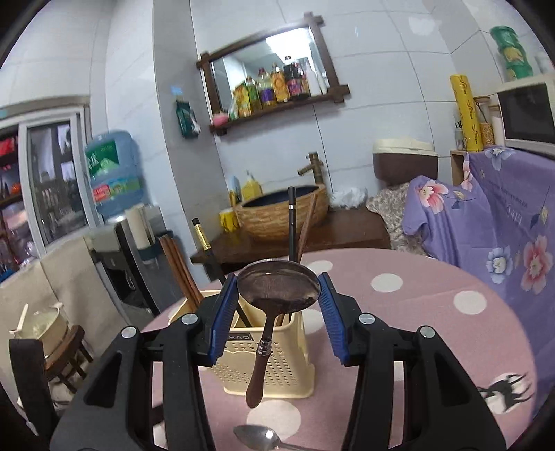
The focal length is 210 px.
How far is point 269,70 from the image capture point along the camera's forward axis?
893 millimetres

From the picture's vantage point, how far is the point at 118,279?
0.848 m

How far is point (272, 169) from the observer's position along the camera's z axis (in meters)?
1.120

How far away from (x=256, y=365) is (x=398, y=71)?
4.055ft

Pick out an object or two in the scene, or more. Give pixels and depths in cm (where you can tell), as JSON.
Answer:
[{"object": "stool", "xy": [65, 351]}, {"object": "purple floral cloth", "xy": [492, 222]}, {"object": "woven basin", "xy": [281, 211], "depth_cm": 72.1}, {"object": "water dispenser", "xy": [114, 173]}, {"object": "holder", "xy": [273, 350]}, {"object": "wooden-handled spoon", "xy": [273, 298], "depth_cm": 11.1}]

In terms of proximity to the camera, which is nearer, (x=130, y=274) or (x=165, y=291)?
(x=130, y=274)

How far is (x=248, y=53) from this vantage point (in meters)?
0.919

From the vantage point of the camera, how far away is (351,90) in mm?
863

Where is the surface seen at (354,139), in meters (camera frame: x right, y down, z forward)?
(0.377, -0.417, 0.948)

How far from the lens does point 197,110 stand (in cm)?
100.2

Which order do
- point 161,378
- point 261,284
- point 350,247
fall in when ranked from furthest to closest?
point 350,247, point 161,378, point 261,284

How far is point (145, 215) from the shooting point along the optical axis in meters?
0.733

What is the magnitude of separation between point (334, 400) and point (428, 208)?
0.564 metres

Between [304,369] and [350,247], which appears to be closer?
[304,369]

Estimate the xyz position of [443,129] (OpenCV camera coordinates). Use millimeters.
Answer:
(849, -486, 773)

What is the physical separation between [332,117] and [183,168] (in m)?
0.759

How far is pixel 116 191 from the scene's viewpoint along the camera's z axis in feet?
2.367

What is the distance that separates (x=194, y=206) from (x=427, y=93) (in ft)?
4.321
